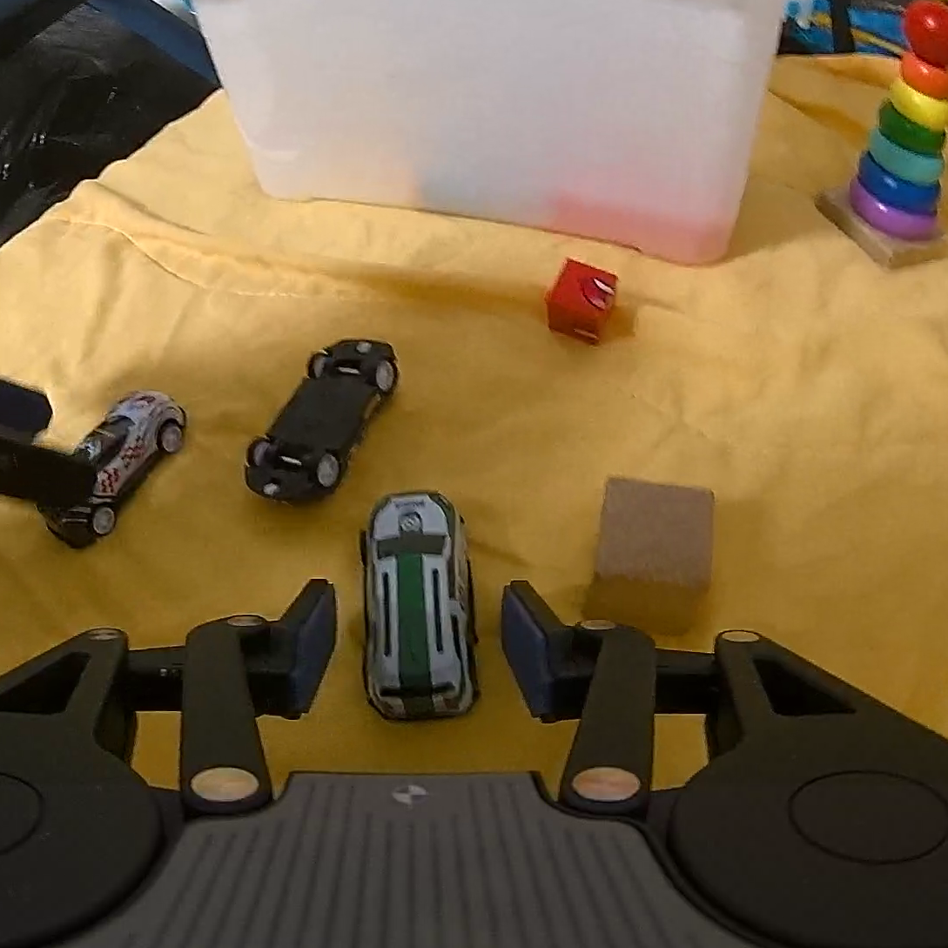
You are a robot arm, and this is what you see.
The black car located at (324, 420) is not as close as the brown block located at (655, 551) to which side edge of the photo, right or left?
A: right B: left
A
With pixel columns counted from the left edge, is the centre column minus the brown block located at (655, 551)'s column positive or negative?
A: positive B: negative
B
If a zoomed-in crop is centered on the red cube located at (581, 299) and I want it on the black car located at (324, 420) instead, which way do I slide the crop, left or right?
A: right B: left
B
If the photo were flipped upside down, which of the white-and-red toy car located at (124, 460) or the grey-and-green toy car located at (420, 608) would end up nearer the top edge?
A: the white-and-red toy car B: the grey-and-green toy car
B
If the aim is to nudge the red cube located at (581, 299) so it ends up nearer the grey-and-green toy car located at (420, 608), should the gripper contact the red cube located at (581, 299) on its left or right side from the camera's perspective?
A: right B: left
A
Which side of the frame, right or left, would you cut away to lose the grey-and-green toy car located at (420, 608) while keeping the white-and-red toy car located at (124, 460)?
A: left B: right
B
